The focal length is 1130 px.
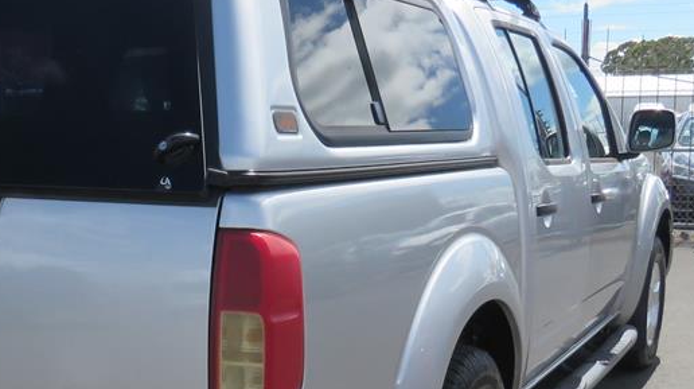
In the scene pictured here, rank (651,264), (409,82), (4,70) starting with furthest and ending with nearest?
(651,264), (409,82), (4,70)

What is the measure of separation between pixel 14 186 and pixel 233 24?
24.9 inches

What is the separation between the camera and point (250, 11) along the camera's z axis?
2609 mm

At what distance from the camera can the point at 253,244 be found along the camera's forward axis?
7.75 feet

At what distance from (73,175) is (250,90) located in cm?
45

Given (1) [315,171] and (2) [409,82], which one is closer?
(1) [315,171]

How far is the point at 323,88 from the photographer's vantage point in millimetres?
2889

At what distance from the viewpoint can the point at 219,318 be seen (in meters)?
2.34

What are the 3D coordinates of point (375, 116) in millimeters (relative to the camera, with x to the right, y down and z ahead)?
(77, -214, 3149)

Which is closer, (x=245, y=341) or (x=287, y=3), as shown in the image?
(x=245, y=341)

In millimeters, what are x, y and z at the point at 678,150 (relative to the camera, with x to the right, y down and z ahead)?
(4319, -562, 15221)

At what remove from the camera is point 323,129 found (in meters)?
2.78

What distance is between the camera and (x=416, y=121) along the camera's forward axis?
3402 millimetres

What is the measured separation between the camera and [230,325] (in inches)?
92.2

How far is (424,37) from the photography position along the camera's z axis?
372 cm

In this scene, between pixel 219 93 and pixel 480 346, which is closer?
pixel 219 93

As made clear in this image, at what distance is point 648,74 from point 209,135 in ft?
122

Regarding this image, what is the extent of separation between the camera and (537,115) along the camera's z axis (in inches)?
177

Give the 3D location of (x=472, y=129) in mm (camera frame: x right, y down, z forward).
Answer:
(405, -207, 3738)

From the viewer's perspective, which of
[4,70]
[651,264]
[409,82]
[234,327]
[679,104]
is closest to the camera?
[234,327]

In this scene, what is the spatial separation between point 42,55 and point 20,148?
0.84 ft

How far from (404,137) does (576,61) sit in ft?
8.67

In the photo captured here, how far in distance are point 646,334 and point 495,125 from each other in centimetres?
306
